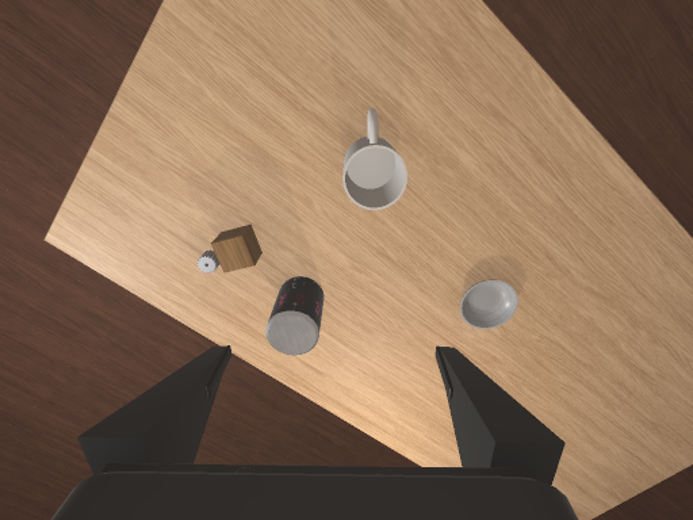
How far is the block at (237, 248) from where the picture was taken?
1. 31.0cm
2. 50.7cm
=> 2
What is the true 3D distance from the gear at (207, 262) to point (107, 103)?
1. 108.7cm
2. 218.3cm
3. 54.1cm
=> 1
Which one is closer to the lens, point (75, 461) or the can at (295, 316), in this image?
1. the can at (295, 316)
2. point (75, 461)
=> 1
